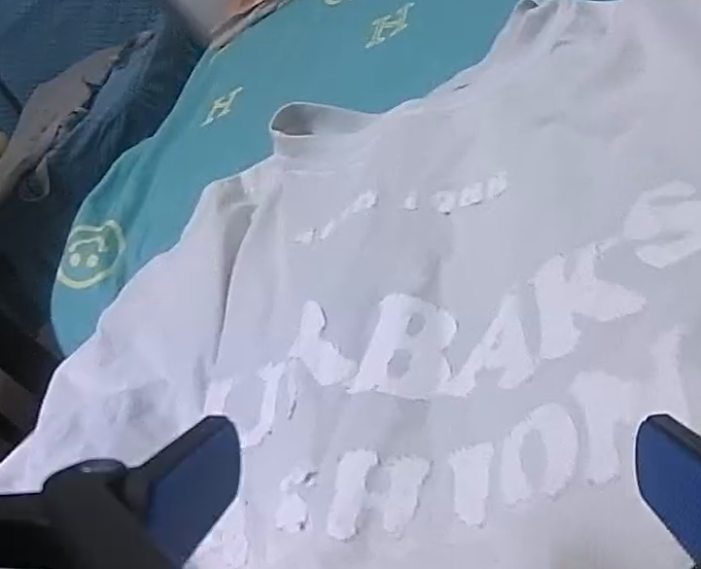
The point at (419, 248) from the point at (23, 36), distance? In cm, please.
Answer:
125.2 centimeters
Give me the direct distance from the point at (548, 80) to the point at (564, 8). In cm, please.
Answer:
8.4 centimeters
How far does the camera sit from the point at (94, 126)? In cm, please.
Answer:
106.0 centimeters
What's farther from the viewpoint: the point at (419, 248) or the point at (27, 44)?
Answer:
The point at (27, 44)
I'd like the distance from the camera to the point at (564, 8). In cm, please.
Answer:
45.4 centimeters
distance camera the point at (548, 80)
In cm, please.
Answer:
40.5 centimeters
